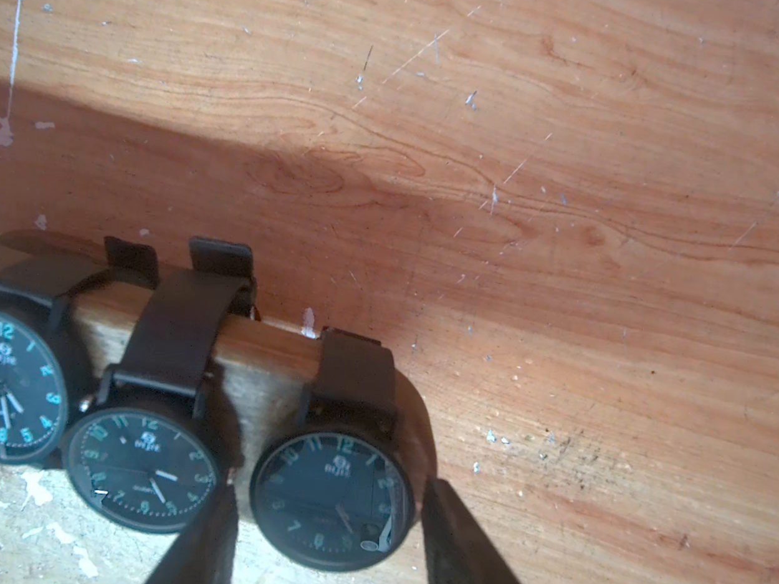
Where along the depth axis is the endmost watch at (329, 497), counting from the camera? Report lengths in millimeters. 100 millimeters, roughly.
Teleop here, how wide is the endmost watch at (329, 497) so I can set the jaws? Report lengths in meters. It's about 0.03 meters across.
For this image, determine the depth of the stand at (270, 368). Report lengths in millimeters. Estimated at 106 millimeters.
